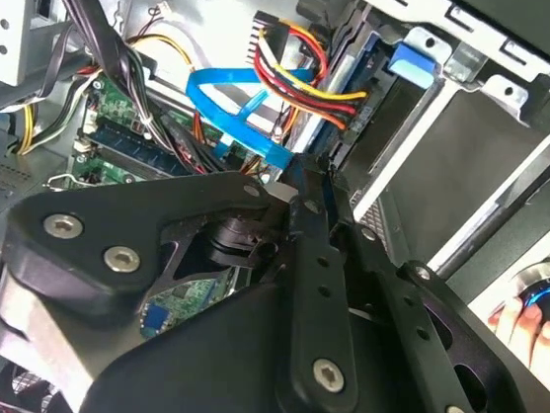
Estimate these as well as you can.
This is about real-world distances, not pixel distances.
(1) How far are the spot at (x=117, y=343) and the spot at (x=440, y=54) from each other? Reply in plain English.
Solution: From the spot at (x=117, y=343) to the spot at (x=440, y=54) it is 14 centimeters.
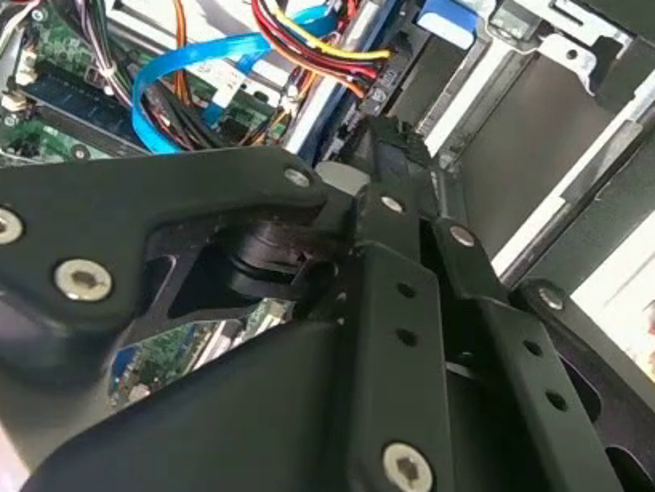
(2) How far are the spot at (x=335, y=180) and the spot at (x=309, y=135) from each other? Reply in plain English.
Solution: From the spot at (x=335, y=180) to the spot at (x=309, y=135) it is 9 centimeters.
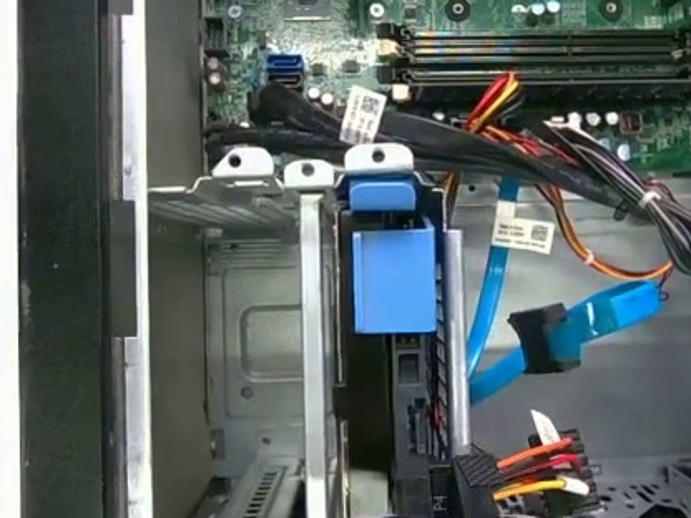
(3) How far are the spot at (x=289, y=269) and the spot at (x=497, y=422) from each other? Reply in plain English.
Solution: From the spot at (x=289, y=269) to the spot at (x=497, y=422) it is 13 centimeters.
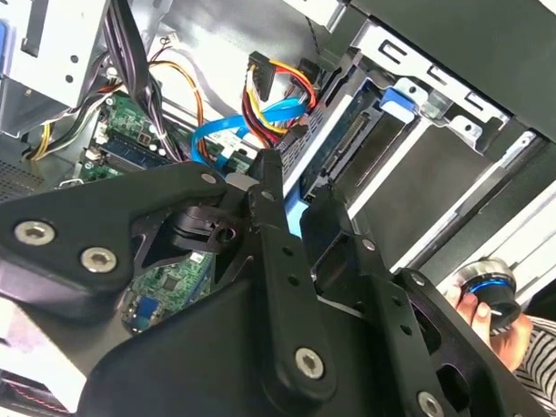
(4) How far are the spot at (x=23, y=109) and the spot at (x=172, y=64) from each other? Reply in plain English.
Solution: From the spot at (x=23, y=109) to the spot at (x=172, y=64) it is 13 centimeters.
